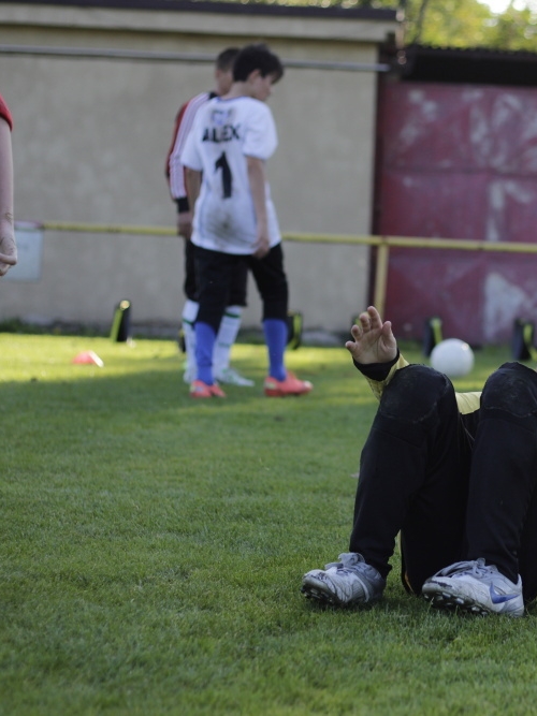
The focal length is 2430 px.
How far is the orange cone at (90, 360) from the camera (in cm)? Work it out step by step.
Edges: (72, 359), (103, 363)
Physical size ≈ 23.8 cm
Size in the image = √((103 − 72)² + (363 − 359)²) = 31 px
Depth = focal length × physical size ÷ size in the image = 2430 × 23.8 ÷ 31 = 1865.6 cm
